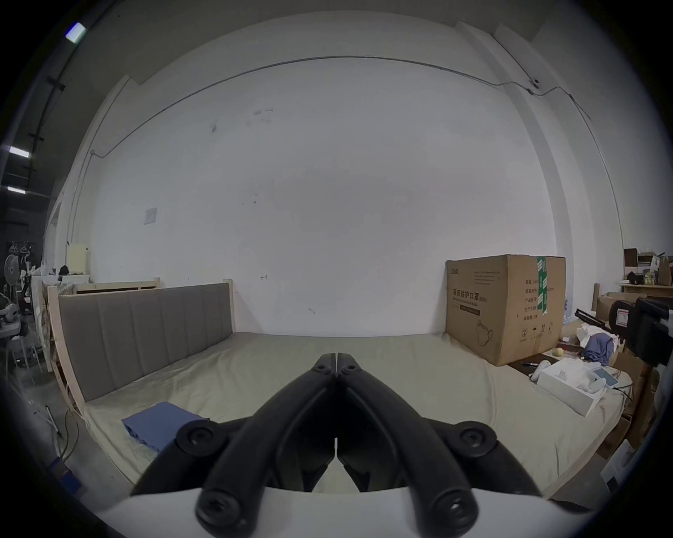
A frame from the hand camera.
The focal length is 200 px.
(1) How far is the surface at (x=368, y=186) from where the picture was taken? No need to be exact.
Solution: From where the picture was taken, the surface at (x=368, y=186) is about 1.3 m away.
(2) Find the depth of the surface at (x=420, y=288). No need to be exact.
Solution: From the viewpoint of this photo, the surface at (x=420, y=288) is 1.3 m away.
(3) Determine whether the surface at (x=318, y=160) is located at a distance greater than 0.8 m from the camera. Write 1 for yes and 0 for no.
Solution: 1
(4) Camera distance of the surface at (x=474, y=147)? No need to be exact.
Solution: The depth at the surface at (x=474, y=147) is 1.2 m.
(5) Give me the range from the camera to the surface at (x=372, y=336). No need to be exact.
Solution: In camera coordinates, the surface at (x=372, y=336) has a depth of 1.3 m.
